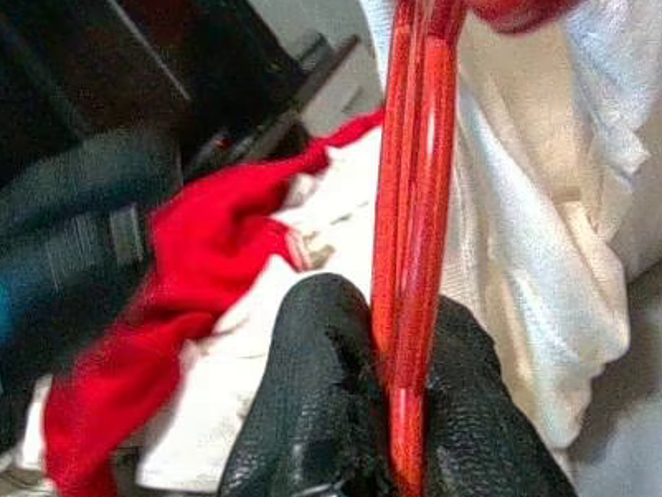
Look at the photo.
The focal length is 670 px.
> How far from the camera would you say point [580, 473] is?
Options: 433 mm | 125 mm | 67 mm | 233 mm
233 mm
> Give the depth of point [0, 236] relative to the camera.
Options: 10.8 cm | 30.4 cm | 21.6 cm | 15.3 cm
15.3 cm
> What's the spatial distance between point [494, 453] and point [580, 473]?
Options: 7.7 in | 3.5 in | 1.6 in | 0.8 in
7.7 in
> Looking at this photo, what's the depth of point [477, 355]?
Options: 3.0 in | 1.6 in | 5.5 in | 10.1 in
3.0 in
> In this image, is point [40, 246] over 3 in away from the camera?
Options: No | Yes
Yes
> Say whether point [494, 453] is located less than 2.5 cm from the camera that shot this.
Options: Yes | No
No
